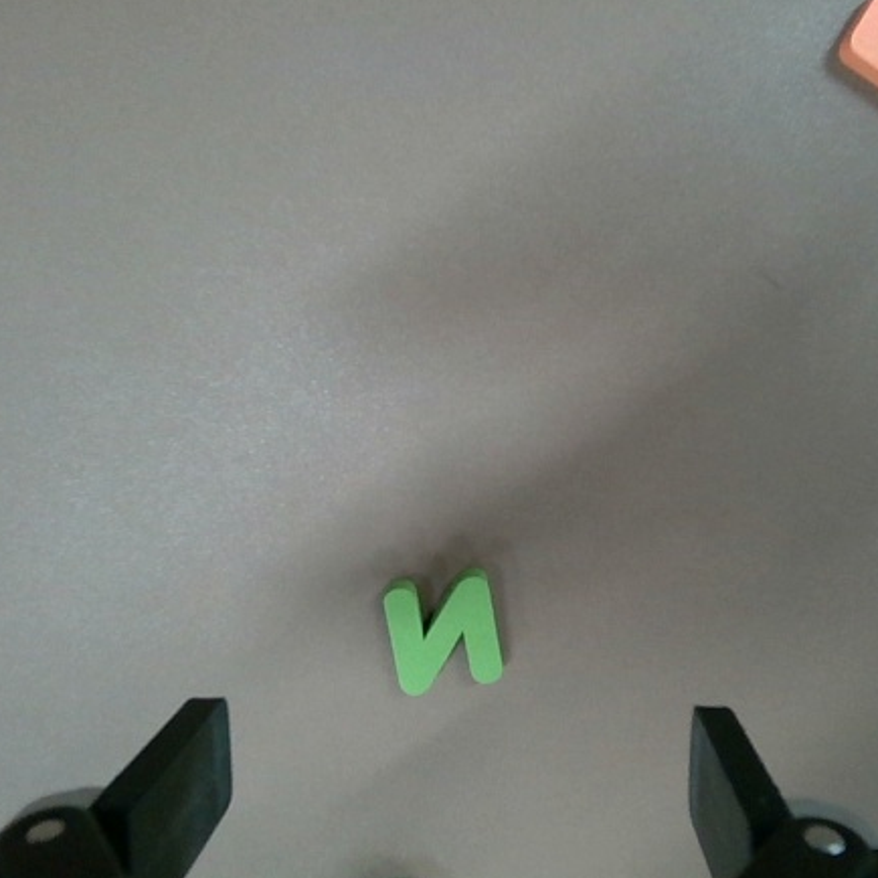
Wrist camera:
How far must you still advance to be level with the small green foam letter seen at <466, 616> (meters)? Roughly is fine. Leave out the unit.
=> 0.06
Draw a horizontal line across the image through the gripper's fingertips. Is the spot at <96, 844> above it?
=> no
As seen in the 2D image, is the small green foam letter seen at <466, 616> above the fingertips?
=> yes
